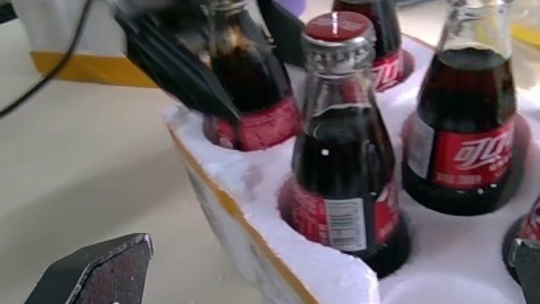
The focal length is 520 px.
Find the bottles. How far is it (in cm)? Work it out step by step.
Pixel: (474, 92)
Edge pixels: (423, 82), (514, 87)
Size in pixels = √((514 − 423)² + (87 − 82)²) = 91 px
Physical size ≈ 3.9 cm
Distance from the camera = focal length × physical size / size in pixels = 520 × 3.9 / 91 = 22.3 cm
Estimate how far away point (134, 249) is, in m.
0.09
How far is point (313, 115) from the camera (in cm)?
22.1
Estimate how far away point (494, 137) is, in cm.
23.7
